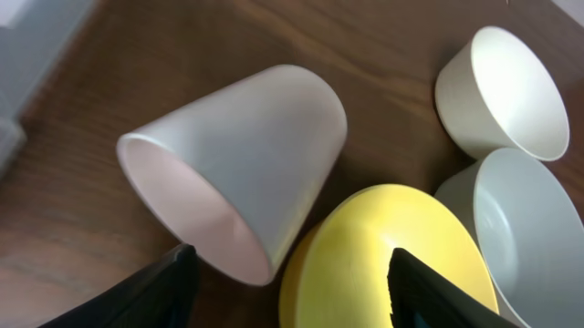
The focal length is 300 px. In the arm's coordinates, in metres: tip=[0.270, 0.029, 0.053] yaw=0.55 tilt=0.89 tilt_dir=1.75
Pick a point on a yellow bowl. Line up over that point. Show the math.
Yellow bowl: pixel (390, 218)
Spot straight below the gripper: (237, 274)
Error right in the image ~ 0.084 m
Error up in the image ~ 0.032 m
Image right, in the arm's axes = (cos(yaw), sin(yaw)) = (cos(0.55), sin(0.55)) = (0.853, 0.523)
Image up, in the arm's axes = (-sin(yaw), cos(yaw)) = (-0.523, 0.853)
Move = error right * image right + error up * image up = 0.084 * (0.853, 0.523) + 0.032 * (-0.523, 0.853) = (0.055, 0.071) m
Target = tip + move = (0.270, 0.029) + (0.055, 0.071) = (0.325, 0.100) m
Length of the move = sqrt(0.055**2 + 0.071**2) = 0.090 m
Lined up before moving (within 0.02 m)? 0.090 >= 0.02, so no
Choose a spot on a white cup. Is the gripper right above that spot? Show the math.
White cup: pixel (499, 104)
Spot straight below the gripper: (237, 274)
Error right in the image ~ 0.249 m
Error up in the image ~ 0.159 m
Image right, in the arm's axes = (cos(yaw), sin(yaw)) = (cos(0.55), sin(0.55)) = (0.853, 0.523)
Image up, in the arm's axes = (-sin(yaw), cos(yaw)) = (-0.523, 0.853)
Move = error right * image right + error up * image up = 0.249 * (0.853, 0.523) + 0.159 * (-0.523, 0.853) = (0.129, 0.266) m
Target = tip + move = (0.270, 0.029) + (0.129, 0.266) = (0.399, 0.295) m
Length of the move = sqrt(0.129**2 + 0.266**2) = 0.296 m
Lined up (within 0.02 m)? 0.296 >= 0.02, so no
